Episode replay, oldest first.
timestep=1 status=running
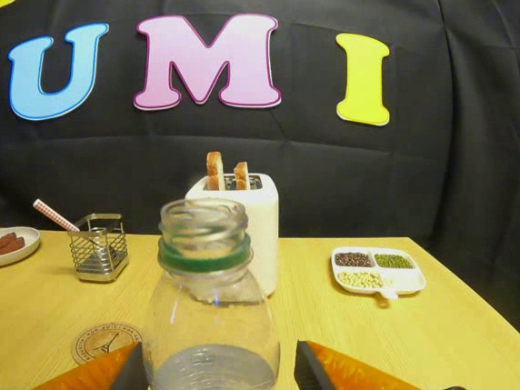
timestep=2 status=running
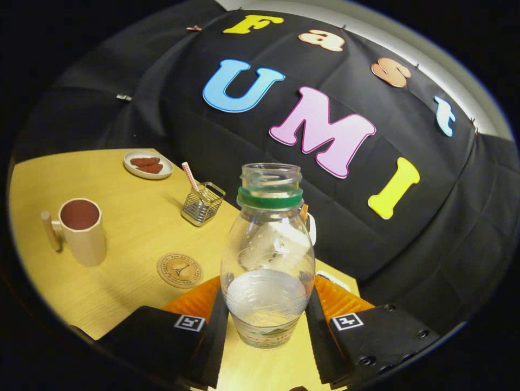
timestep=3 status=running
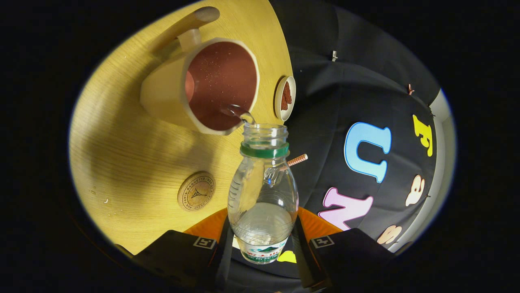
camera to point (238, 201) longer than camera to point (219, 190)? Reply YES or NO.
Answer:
NO.
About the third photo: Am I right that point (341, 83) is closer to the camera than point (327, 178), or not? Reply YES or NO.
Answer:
NO.
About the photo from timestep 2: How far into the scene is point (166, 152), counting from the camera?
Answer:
Approximately 75.1 centimetres.
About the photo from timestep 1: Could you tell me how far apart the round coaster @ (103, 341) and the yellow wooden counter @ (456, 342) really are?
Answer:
It's about 40.4 centimetres.
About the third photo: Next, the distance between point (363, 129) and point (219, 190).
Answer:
69.6 centimetres or so.
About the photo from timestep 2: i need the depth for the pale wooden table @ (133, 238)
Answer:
I'd say 28.7 centimetres.
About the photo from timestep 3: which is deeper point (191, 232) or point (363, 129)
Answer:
Point (363, 129) is further.
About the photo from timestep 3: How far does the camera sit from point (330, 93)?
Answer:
Point (330, 93) sits about 63.3 centimetres away.
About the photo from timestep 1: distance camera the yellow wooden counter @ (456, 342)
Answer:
It's about 25.2 centimetres away.
